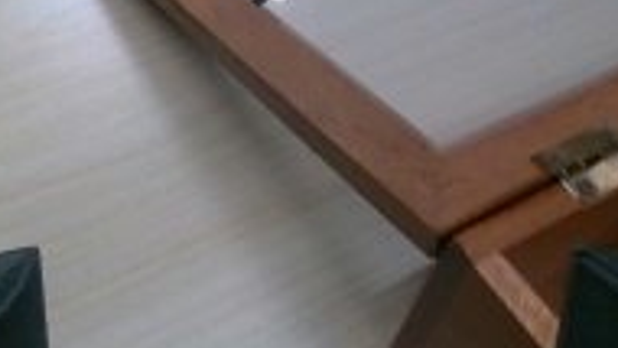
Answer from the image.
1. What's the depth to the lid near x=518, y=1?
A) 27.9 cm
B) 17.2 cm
A
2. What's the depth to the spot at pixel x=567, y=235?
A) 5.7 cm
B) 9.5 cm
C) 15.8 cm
C
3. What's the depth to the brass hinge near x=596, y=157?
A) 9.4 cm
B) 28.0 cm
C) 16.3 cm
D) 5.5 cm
C
